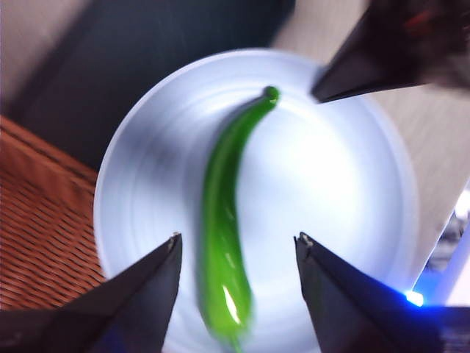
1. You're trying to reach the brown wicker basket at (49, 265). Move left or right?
left
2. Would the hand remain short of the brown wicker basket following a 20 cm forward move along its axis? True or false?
False.
